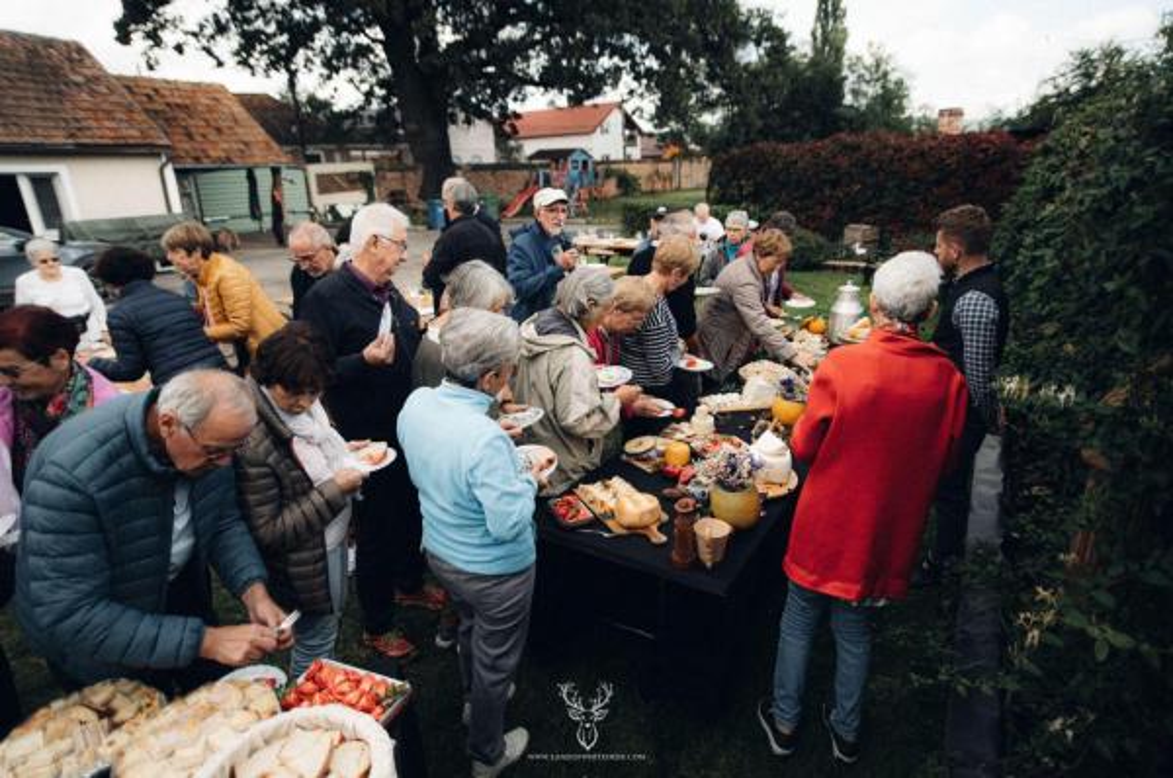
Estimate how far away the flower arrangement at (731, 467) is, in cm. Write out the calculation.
Opposite edges: (697, 467), (757, 467)
True size ≈ 27.9 cm
Size in the image = 757 - 697 = 60 px
Focal length ≈ 610 px
Distance = focal length · true size / size in the image = 610 · 27.9 / 60 = 283.6 cm
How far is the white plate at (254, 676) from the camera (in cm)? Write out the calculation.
Opposite edges: (223, 675), (286, 685)
True size ≈ 21.0 cm
Size in the image = √((286 - 223)² + (685 - 675)²) = 64 px
Distance = focal length · true size / size in the image = 610 · 21.0 / 64 = 200.2 cm
